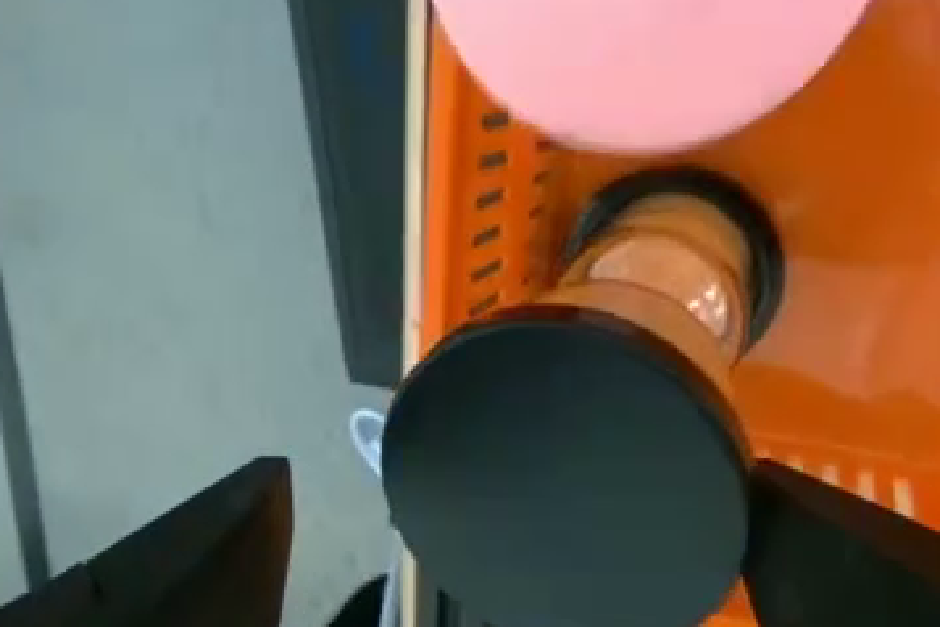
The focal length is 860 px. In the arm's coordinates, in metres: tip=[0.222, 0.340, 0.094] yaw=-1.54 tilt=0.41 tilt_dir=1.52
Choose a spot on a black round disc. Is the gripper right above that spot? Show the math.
Black round disc: at (562, 433)
Going straight down, the gripper lands at: (509, 486)
Error right in the image ≈ 0.010 m
Error up in the image ≈ 0.016 m
Image right, in the arm's axes = (cos(yaw), sin(yaw)) = (cos(-1.54), sin(-1.54)) = (0.031, -1.000)
Image up, in the arm's axes = (-sin(yaw), cos(yaw)) = (1.000, 0.031)
Move = error right × image right + error up × image up = 0.010 × (0.031, -1.000) + 0.016 × (1.000, 0.031) = (0.016, -0.010) m
Target = tip + move = (0.222, 0.340) + (0.016, -0.010) = (0.238, 0.330) m
Distance to move = √(0.016² + (-0.010)²) = 0.019 m
Lined up (within 0.02 m)? 0.019 < 0.02, so yes
